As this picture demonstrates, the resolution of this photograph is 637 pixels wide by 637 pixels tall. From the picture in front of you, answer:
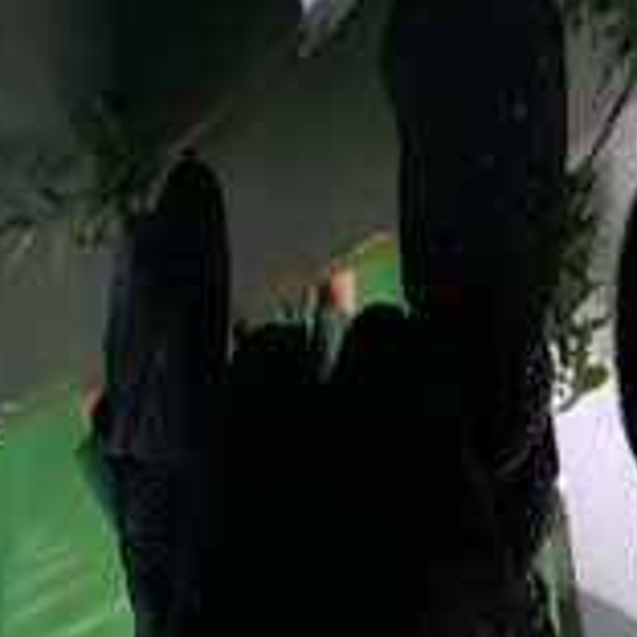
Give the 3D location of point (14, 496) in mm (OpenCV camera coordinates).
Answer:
(-744, 245, 1140)

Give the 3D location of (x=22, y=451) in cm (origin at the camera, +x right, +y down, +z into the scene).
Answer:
(-72.8, 18.4, 114.9)

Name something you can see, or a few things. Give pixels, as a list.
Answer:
- leafy sprig (581, 328)

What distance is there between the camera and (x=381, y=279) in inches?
52.00

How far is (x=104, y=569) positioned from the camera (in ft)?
3.853

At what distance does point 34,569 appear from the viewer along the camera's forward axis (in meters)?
1.138

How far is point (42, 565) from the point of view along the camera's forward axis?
3.748 feet

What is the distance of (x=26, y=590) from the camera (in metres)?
1.133

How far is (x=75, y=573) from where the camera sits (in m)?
1.157

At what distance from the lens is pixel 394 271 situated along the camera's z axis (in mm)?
1334

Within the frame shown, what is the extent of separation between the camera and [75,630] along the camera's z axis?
1.154m
